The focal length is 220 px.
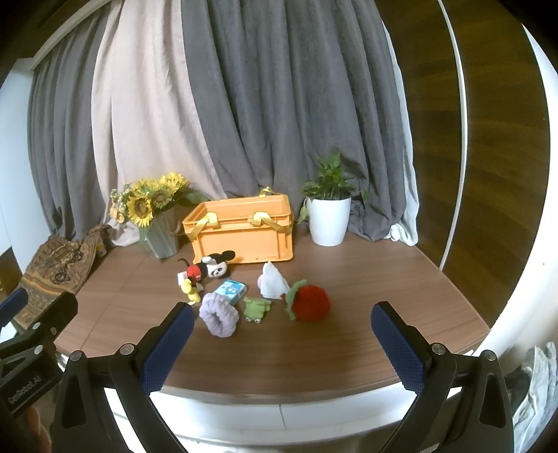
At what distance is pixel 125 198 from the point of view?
0.48 meters

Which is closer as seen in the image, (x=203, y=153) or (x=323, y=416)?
(x=323, y=416)

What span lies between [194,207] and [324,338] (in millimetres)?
571

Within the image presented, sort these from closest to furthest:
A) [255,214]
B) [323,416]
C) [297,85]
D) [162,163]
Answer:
[323,416], [255,214], [297,85], [162,163]

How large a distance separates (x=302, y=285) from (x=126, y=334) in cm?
39.8

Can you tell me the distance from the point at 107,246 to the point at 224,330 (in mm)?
758

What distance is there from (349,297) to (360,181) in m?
0.39

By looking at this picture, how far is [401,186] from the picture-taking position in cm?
55.7

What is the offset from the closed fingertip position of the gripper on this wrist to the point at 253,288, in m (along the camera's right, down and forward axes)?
(-0.069, 0.076, 0.361)

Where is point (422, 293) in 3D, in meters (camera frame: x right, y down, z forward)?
(0.327, 0.126, 0.412)

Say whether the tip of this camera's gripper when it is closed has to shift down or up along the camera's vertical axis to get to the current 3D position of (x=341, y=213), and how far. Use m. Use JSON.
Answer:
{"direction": "up", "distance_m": 0.111}

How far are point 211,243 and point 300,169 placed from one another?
35.6 centimetres

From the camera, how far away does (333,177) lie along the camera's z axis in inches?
21.07

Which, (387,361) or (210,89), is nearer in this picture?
(387,361)

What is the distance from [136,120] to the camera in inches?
20.68

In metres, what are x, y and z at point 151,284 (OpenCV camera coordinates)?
(-0.359, 0.124, 0.505)

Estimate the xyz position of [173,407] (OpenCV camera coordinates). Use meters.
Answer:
(-0.189, 0.292, 0.253)

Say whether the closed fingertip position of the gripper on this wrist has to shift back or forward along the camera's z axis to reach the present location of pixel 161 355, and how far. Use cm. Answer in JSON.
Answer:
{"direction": "back", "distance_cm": 6.3}

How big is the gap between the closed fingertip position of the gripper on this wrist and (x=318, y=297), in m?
0.25

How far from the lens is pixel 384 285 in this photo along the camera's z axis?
45.9cm

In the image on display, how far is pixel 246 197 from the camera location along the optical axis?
665 millimetres

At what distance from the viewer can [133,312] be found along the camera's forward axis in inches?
15.82

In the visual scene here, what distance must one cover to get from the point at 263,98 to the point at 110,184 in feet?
2.21

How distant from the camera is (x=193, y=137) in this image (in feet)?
2.08

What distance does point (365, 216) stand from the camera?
2.219 ft

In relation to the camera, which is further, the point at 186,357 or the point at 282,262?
the point at 282,262

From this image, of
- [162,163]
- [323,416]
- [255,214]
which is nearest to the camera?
[323,416]
